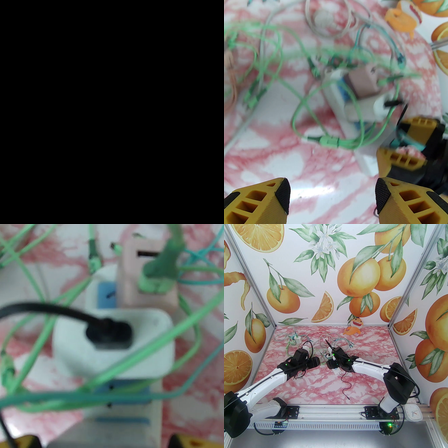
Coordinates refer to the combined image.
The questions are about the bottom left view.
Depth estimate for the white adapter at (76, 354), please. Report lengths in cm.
8.5

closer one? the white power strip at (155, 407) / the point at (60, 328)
point at (60, 328)

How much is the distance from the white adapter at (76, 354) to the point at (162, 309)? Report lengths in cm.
4.3

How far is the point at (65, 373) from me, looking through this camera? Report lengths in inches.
3.4

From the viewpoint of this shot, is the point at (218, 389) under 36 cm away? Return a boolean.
true

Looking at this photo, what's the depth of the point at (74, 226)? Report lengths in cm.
20.0

